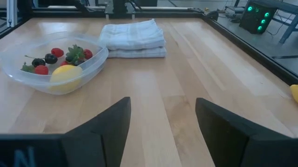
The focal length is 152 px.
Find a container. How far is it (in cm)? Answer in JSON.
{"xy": [53, 62], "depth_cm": 33.3}
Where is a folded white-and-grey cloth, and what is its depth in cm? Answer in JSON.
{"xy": [134, 38], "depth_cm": 38.1}
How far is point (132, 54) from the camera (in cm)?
37.5
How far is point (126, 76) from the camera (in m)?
0.324
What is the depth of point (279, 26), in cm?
230.8
